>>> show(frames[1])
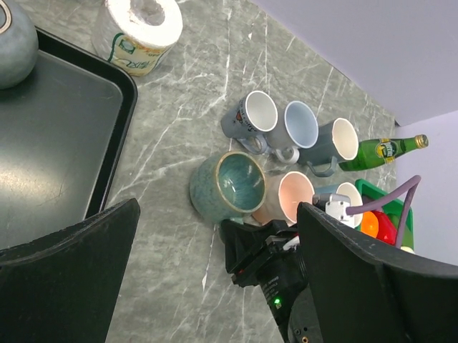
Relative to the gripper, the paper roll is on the left.
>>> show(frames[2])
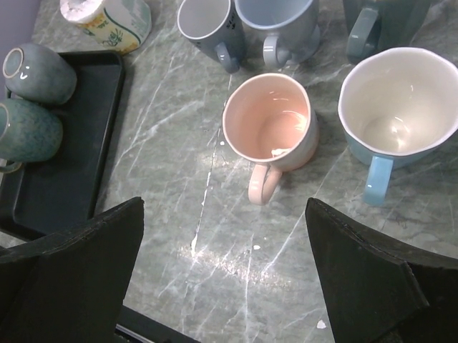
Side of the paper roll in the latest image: left.
